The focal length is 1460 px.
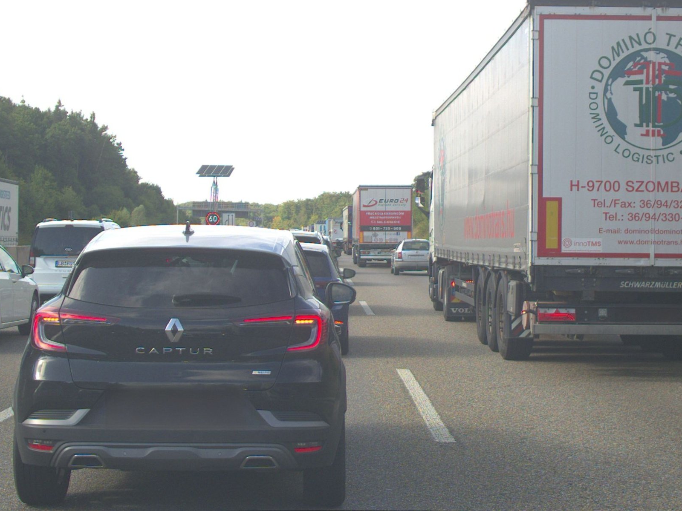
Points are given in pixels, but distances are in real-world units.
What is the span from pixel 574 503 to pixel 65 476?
2.96m

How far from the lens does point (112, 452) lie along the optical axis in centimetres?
720

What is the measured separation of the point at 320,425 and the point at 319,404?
16 cm

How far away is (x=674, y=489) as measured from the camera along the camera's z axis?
894cm

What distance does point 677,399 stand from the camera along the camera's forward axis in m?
13.9

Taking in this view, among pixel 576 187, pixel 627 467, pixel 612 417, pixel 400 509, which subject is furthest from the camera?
pixel 576 187

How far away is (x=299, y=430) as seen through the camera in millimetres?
7307

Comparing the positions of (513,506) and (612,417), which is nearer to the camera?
(513,506)

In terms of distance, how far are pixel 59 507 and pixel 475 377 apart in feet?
28.7

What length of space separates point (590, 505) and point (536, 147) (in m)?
7.22

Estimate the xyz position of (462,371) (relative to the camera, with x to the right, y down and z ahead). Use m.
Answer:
(1.37, 1.31, 16.55)

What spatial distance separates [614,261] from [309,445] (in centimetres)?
817

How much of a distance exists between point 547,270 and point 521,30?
11.2 feet

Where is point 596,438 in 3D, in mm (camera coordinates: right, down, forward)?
(1957, 1391, 11195)

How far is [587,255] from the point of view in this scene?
49.0ft

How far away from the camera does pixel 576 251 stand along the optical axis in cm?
1489

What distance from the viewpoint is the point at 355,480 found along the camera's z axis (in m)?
9.16

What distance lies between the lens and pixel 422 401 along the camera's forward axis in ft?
44.5

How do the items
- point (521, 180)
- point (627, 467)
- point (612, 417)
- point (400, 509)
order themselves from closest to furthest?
point (400, 509) → point (627, 467) → point (612, 417) → point (521, 180)

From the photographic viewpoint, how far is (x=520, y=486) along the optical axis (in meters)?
8.83

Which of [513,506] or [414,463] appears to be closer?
[513,506]

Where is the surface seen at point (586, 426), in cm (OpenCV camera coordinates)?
(198, 138, 1184)

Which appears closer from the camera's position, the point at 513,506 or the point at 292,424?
the point at 292,424
